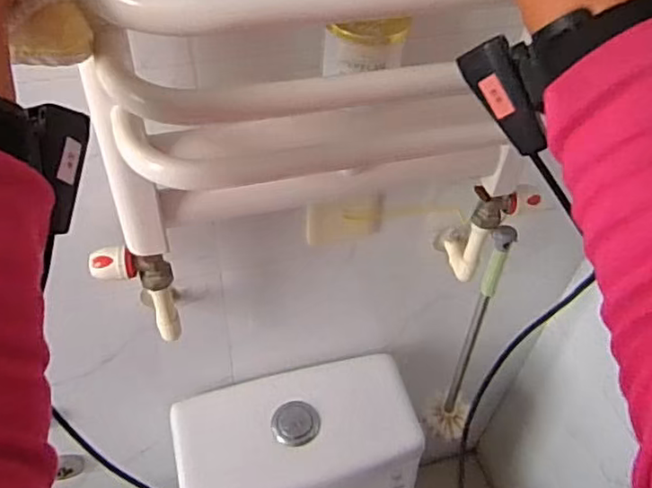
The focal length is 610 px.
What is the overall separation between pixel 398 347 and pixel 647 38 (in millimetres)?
837

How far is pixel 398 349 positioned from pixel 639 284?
31.25 inches

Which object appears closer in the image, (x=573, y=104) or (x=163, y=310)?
(x=573, y=104)

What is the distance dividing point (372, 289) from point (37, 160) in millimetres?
765

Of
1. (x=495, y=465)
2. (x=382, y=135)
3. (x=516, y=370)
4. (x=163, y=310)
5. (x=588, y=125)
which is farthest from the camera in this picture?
(x=495, y=465)

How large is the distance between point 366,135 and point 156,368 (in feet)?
2.10

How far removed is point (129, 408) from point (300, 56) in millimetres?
667

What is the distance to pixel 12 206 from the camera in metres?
0.27

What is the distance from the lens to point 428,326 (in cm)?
103.8

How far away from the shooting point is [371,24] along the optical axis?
1.669 ft

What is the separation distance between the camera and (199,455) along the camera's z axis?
2.989 feet

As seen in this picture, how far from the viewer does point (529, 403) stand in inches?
52.13

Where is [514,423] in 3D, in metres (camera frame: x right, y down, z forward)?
(0.426, 0.408, 1.392)

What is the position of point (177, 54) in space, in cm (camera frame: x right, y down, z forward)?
(-13.1, -16.7, 54.2)

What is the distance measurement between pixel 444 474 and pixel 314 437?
73.8cm

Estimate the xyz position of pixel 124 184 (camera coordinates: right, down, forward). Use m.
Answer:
(-0.178, -0.053, 0.543)

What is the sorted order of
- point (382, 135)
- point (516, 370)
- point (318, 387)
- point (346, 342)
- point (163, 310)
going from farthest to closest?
point (516, 370), point (346, 342), point (318, 387), point (163, 310), point (382, 135)

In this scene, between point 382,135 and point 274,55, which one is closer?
point 382,135

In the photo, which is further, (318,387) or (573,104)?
(318,387)

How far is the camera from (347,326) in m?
1.07

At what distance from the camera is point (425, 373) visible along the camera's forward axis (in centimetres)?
106.6

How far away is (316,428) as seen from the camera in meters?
0.94

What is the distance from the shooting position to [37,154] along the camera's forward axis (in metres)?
0.32
